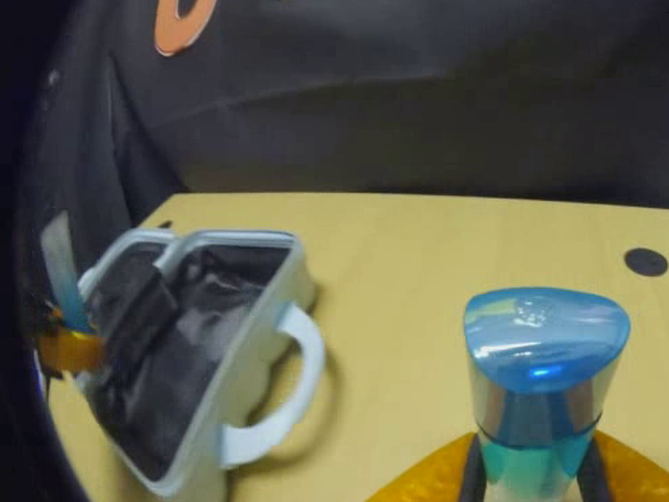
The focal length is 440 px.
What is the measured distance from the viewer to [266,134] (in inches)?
30.39

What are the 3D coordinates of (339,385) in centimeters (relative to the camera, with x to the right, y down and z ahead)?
(-0.2, 12.8, 36.9)

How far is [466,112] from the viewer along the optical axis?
59.6 cm

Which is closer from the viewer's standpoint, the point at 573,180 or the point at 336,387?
the point at 336,387

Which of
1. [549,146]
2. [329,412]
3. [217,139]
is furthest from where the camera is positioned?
[217,139]

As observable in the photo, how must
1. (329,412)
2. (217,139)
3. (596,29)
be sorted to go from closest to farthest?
(329,412)
(596,29)
(217,139)

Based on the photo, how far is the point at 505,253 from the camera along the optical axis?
0.48 metres

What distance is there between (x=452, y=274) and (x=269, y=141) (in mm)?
474

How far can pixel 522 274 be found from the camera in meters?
0.43

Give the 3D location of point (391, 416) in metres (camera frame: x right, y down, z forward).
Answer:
(0.037, 0.145, 0.326)

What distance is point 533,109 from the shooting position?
549 millimetres

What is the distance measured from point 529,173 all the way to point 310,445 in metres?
0.53

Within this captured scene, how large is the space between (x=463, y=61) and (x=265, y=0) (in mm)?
366

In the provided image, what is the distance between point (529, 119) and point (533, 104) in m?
0.03

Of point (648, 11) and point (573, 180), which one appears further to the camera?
point (573, 180)

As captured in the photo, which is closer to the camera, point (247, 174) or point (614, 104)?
point (614, 104)

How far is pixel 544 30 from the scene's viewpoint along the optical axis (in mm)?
473

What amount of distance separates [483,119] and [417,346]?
1.307ft

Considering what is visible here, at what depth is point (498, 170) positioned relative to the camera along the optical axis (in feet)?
2.07

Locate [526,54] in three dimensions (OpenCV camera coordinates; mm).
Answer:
(228, -306, 504)

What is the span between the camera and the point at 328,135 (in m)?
0.73

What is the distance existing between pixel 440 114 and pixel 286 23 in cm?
31.8

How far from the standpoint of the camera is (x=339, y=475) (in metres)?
0.29
